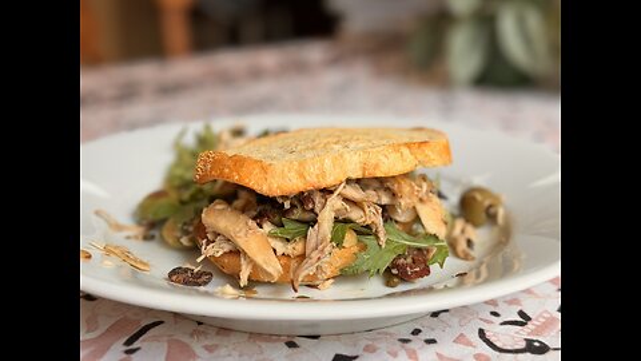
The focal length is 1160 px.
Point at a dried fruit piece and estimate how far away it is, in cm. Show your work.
Pixel: (190, 277)
Edges: (167, 274), (212, 277)
Span in the image = sqrt((212 - 167)^2 + (277 - 274)^2) = 45 px
True span: about 2.2 cm
Distance from the camera = focal length * true span / span in the image = 1160 * 2.2 / 45 = 56.7 cm
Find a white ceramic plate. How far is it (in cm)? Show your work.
Pixel: (349, 296)
Edges: (80, 244), (557, 231)
Span in the image = sqrt((557 - 80)^2 + (244 - 231)^2) = 477 px
True span: about 23.3 cm
Distance from the camera = focal length * true span / span in the image = 1160 * 23.3 / 477 = 56.7 cm
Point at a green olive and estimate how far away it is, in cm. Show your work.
Pixel: (480, 205)
Edges: (461, 213), (500, 198)
Span in the image = sqrt((500 - 461)^2 + (213 - 198)^2) = 42 px
True span: about 2.3 cm
Distance from the camera = focal length * true span / span in the image = 1160 * 2.3 / 42 = 63.5 cm
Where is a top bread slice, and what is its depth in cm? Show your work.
Pixel: (322, 158)
Edges: (196, 171), (448, 145)
Span in the image = sqrt((448 - 196)^2 + (171 - 145)^2) = 253 px
True span: about 12.3 cm
Distance from the camera = focal length * true span / span in the image = 1160 * 12.3 / 253 = 56.4 cm
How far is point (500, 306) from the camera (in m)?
0.55
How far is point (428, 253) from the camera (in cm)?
57.6
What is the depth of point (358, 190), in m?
0.57
